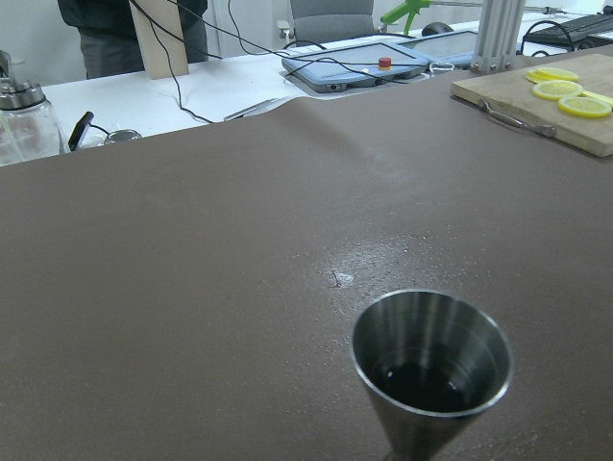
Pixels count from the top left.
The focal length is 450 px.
The steel jigger at (x=431, y=361) lies at roughly six inches from the camera.
The Euclidean distance from the surface at (x=341, y=294) to the steel jigger at (x=431, y=361) measures six inches.
Between the surface at (x=98, y=264) and the surface at (x=511, y=402), the distance is twelve inches.
Of the surface at (x=408, y=69) and the surface at (x=4, y=377), nearest the camera position is the surface at (x=4, y=377).
Between the surface at (x=511, y=402) and the surface at (x=214, y=231), the one more in the foreground is the surface at (x=511, y=402).
The image puts the surface at (x=98, y=264) at a depth of fourteen inches.
The direct distance between the surface at (x=408, y=69) and the surface at (x=105, y=376) works out to thirty-seven inches.
From the surface at (x=214, y=231) to the surface at (x=4, y=377) it is seven inches.
